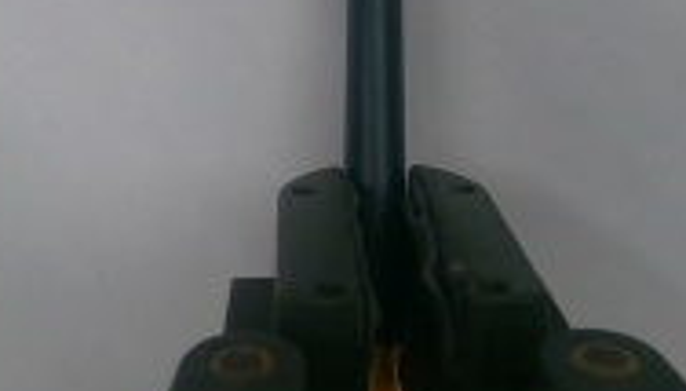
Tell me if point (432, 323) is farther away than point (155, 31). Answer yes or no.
No.
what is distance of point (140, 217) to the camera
I'd estimate 12.4 cm.
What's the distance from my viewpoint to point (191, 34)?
Point (191, 34) sits about 12.2 cm away.
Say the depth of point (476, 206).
8.9 cm or so.
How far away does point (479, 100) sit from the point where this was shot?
It's about 12.3 cm away.
